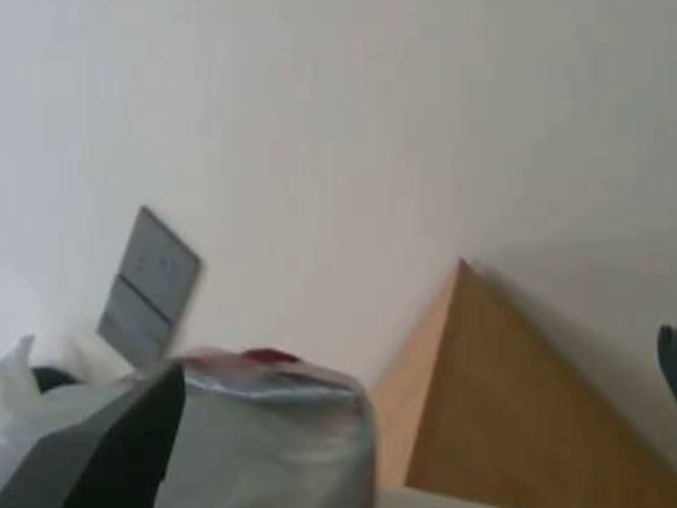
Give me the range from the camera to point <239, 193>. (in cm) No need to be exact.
68 centimetres.
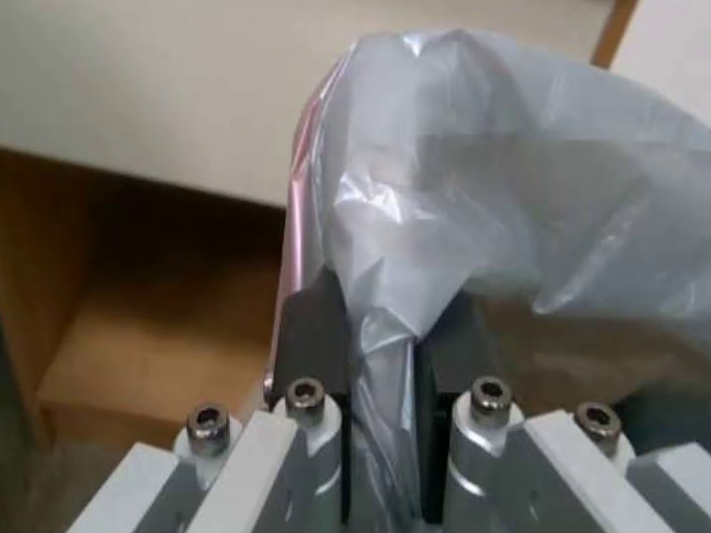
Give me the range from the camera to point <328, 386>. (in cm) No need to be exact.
10 centimetres.
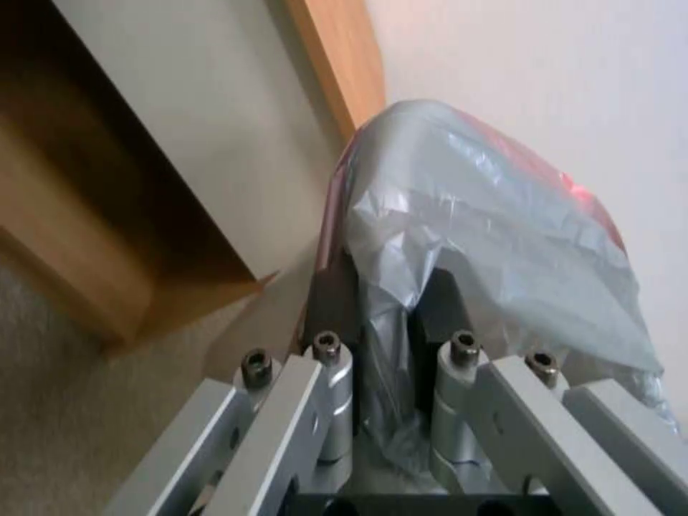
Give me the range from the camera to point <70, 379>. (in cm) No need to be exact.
44 centimetres.
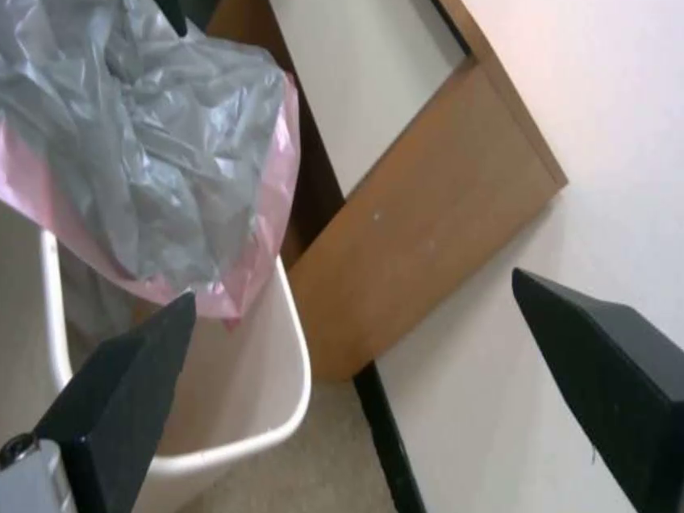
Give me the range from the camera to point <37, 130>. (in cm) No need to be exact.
17 centimetres.
